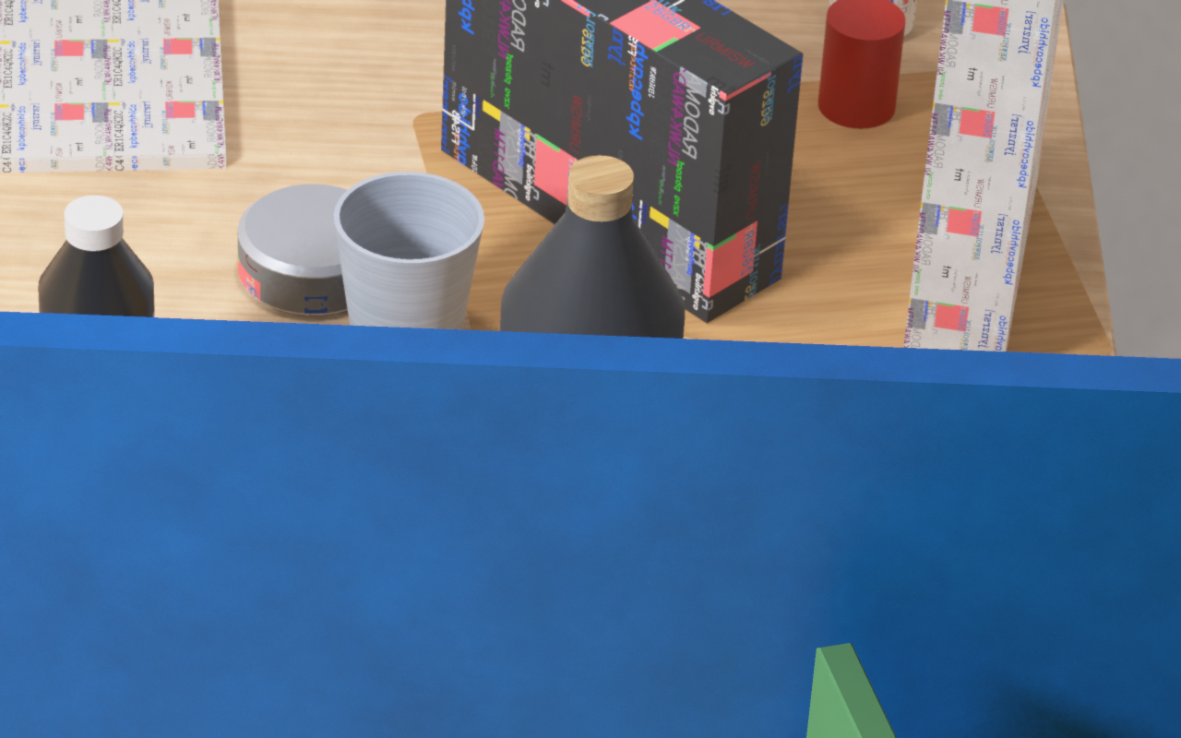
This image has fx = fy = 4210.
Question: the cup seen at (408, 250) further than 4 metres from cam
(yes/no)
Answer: No.

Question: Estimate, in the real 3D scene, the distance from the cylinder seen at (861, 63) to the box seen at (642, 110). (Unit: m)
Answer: 0.21 metres.

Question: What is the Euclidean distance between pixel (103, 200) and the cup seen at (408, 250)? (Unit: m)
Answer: 0.22 metres.

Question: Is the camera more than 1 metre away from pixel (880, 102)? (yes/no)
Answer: Yes.

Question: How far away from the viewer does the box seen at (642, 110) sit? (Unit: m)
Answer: 2.33 metres.

